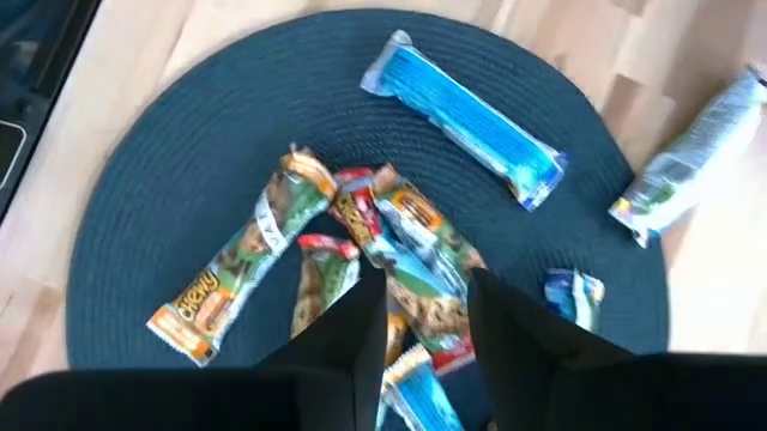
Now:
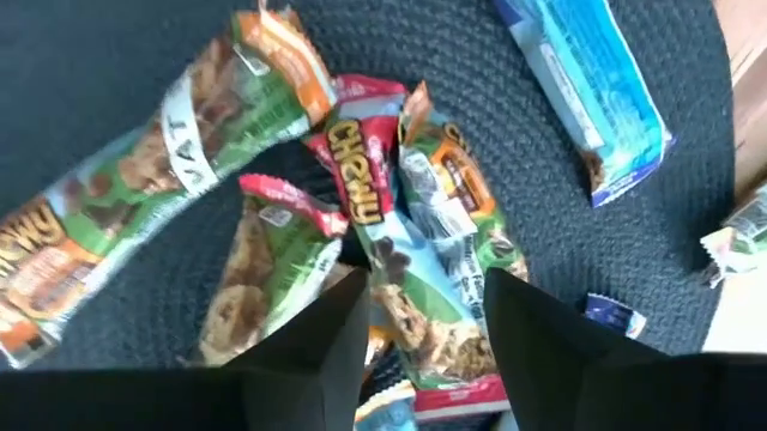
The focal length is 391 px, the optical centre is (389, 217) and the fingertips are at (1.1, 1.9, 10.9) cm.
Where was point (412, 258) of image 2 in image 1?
[397, 259]
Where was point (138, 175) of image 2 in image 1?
[249, 245]
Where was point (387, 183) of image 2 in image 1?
[374, 222]
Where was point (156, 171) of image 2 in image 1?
[257, 242]
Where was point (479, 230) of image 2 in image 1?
[439, 238]
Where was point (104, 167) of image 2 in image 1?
[233, 245]
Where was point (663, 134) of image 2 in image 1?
[546, 153]
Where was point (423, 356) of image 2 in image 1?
[421, 320]
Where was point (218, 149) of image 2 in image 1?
[284, 224]
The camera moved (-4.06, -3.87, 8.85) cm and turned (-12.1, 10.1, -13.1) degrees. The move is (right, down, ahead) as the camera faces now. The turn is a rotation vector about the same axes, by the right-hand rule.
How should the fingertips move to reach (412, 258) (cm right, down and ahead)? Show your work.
Same point in image 1: (397, 259)
Lens distortion: small
With the camera's turn undone = (397, 259) rotated by (12.1, -10.1, 13.1) degrees = (328, 169)
Disparity in y = 169 - 258 = -89 px
Pixels from centre = 169 - 217 = -48 px
Depth = (focal length * move down - pixels from centre * move ahead) / disparity = (391 * (-3.87) - (-48) * 8.85) / (-89) = (-1513.17 - (-424.8)) / (-89) = -1088.37 / (-89) = 12.2 cm
Right of the camera = (x - centre x) * depth / focal length = (412 - 389) * 12.2 / 391 = 0.7 cm
Down from the camera = (y - centre y) * depth / focal length = (258 - 217) * 12.2 / 391 = 1.3 cm
From the fingertips = (right, down, depth) - fingertips = (0.7, 1.3, 12.2) - (1.1, 1.9, 10.9) = (-0.4, -0.6, 1.3) cm
If I closed now, would that point be between the fingertips? maybe
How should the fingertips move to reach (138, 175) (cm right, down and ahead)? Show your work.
Same point in image 1: (249, 245)
Lens distortion: small
With the camera's turn undone = (249, 245) rotated by (12.1, -10.1, 13.1) degrees = (169, 117)
Disparity in y = 117 - 175 = -58 px
Pixels from centre = 117 - 217 = -100 px
Depth = (focal length * move down - pixels from centre * move ahead) / disparity = (391 * (-3.87) - (-100) * 8.85) / (-58) = (-1513.17 - (-885)) / (-58) = -628.17 / (-58) = 10.8 cm
Right of the camera = (x - centre x) * depth / focal length = (138 - 389) * 10.8 / 391 = -6.9 cm
Down from the camera = (y - centre y) * depth / focal length = (175 - 217) * 10.8 / 391 = -1.2 cm
From the fingertips = (right, down, depth) - fingertips = (-6.9, -1.2, 10.8) - (1.1, 1.9, 10.9) = (-8.0, -3.1, -0.1) cm
If I closed now, would that point be between the fingertips? no
